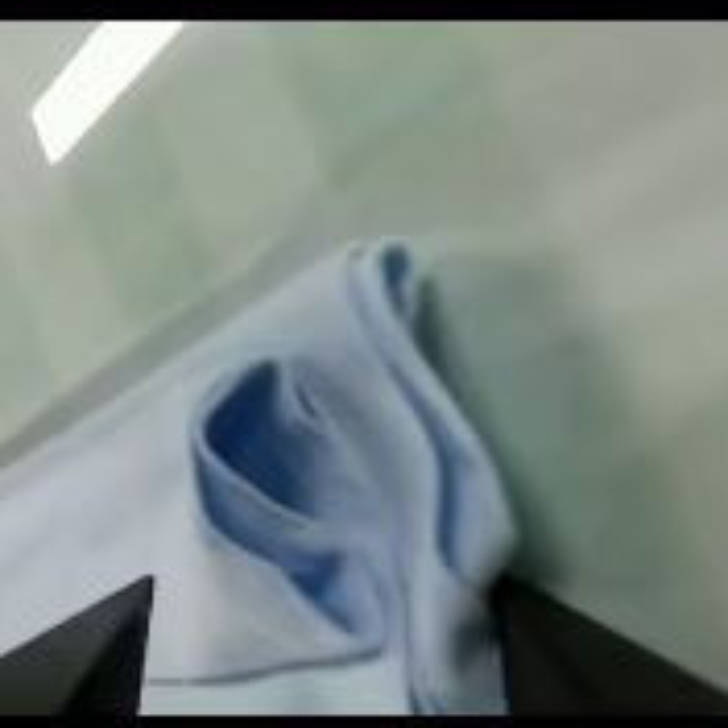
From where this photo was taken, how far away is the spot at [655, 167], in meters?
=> 0.133
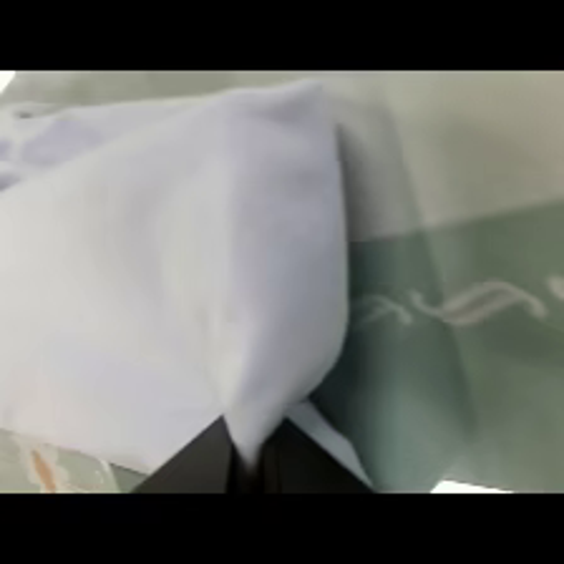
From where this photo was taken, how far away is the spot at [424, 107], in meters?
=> 0.121
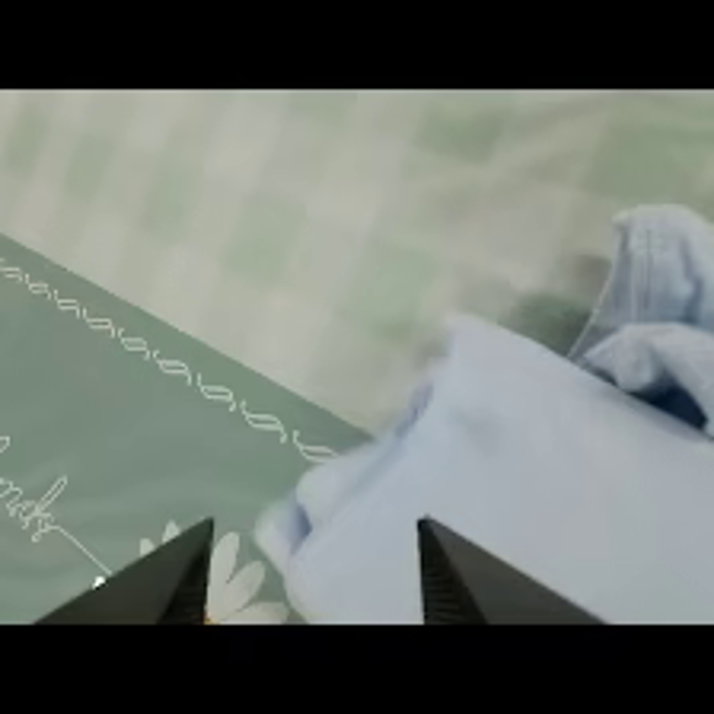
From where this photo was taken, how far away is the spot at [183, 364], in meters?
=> 0.384
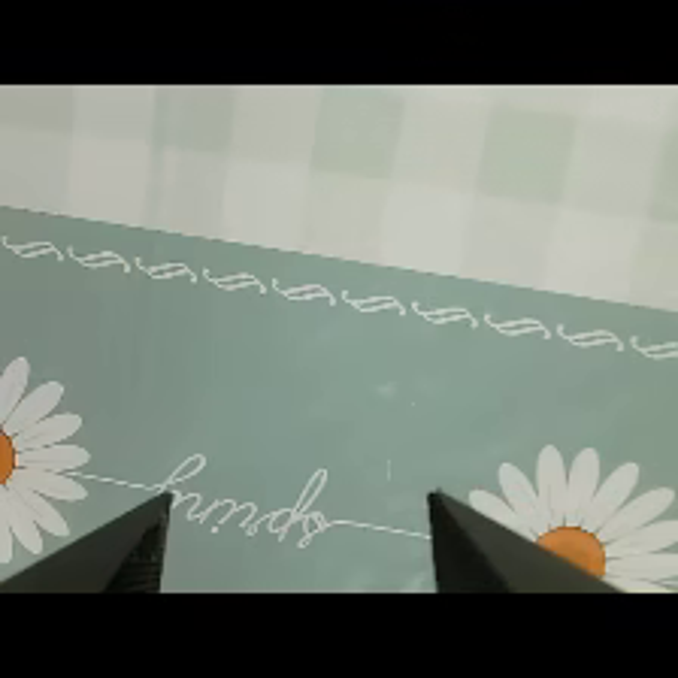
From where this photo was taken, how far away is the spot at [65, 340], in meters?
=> 0.360
